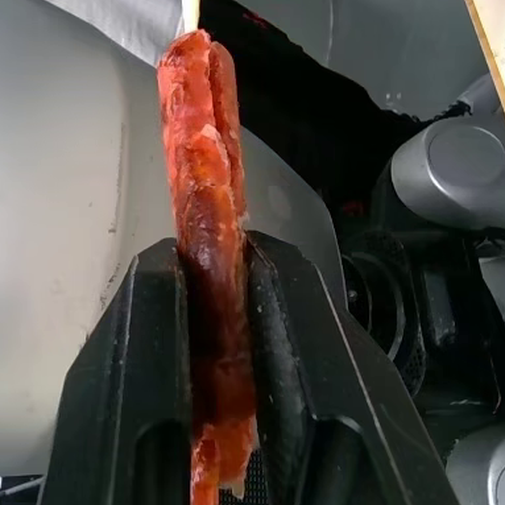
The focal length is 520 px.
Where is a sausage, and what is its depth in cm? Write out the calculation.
Position in the image: (199, 107)
Endpoints: (194, 32), (227, 484)
Size in pixels = √((227 - 194)² + (484 - 32)²) = 453 px
Physical size ≈ 8.2 cm
Depth = focal length · physical size / size in pixels = 520 · 8.2 / 453 = 9.4 cm
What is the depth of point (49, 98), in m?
0.191
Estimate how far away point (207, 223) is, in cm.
8.5
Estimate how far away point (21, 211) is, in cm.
16.9
